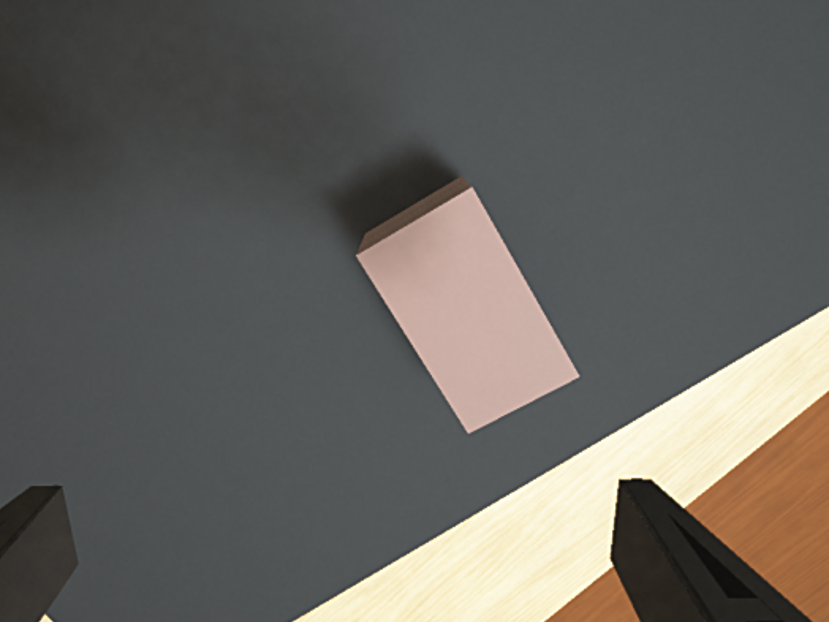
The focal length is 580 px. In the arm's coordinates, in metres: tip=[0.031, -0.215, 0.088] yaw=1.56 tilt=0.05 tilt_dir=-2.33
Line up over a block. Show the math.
Block: pixel (465, 306)
Spot straight below the gripper: (381, 292)
Error right in the image ≈ 0.032 m
Error up in the image ≈ 0.007 m, after correcting for the viewing angle (in raw pixels, the point is below the landing spot)
Image right, in the arm's axes = (cos(yaw), sin(yaw)) = (cos(1.56), sin(1.56)) = (0.011, 1.000)
Image up, in the arm's axes = (-sin(yaw), cos(yaw)) = (-1.000, 0.011)
Move = error right × image right + error up × image up = 0.032 × (0.011, 1.000) + 0.007 × (-1.000, 0.011) = (-0.007, 0.032) m
New position = tip + move = (0.031, -0.215) + (-0.007, 0.032) = (0.024, -0.183) m
Distance to move = √((-0.007)² + 0.032²) = 0.033 m
Lined up to begin with (within 0.02 m)? 0.033 ≥ 0.02, so no
